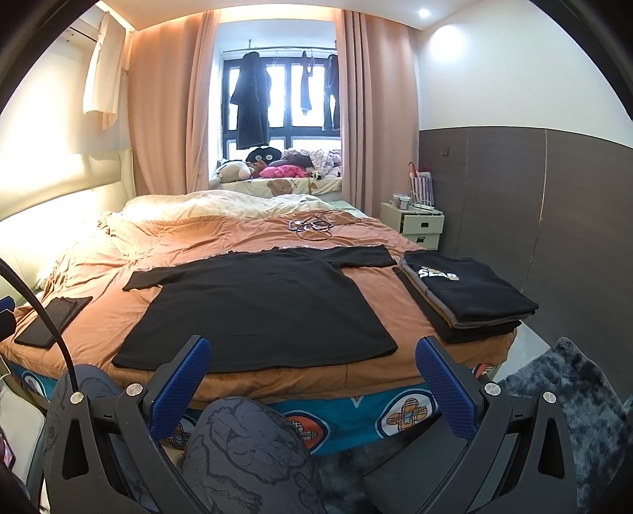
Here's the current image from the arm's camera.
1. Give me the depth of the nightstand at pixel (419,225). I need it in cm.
approx. 178 cm
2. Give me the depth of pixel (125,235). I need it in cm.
approx. 97 cm
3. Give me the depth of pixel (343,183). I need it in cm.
approx. 196 cm
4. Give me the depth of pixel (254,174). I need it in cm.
approx. 200 cm
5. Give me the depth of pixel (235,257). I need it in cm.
approx. 78 cm
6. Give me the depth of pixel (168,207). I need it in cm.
approx. 128 cm
